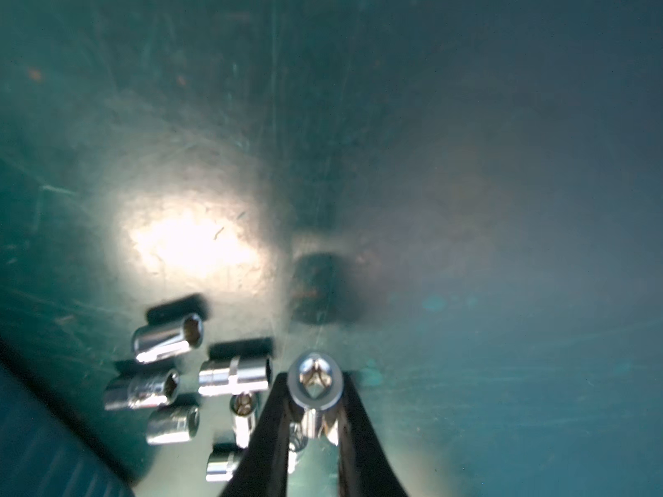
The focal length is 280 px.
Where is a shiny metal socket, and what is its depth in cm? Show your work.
Position in the image: (165, 340)
Edges: (164, 323), (173, 356)
Apparent span = √((173 − 164)² + (356 − 323)²) = 34 px
Actual span ≈ 1.0 cm
Depth = focal length × actual span ÷ apparent span = 280 × 1.0 ÷ 34 = 8.2 cm
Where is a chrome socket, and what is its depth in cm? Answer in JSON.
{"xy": [174, 421], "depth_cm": 12.0}
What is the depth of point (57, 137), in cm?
6.6
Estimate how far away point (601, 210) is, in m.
0.079
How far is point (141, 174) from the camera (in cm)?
7.1
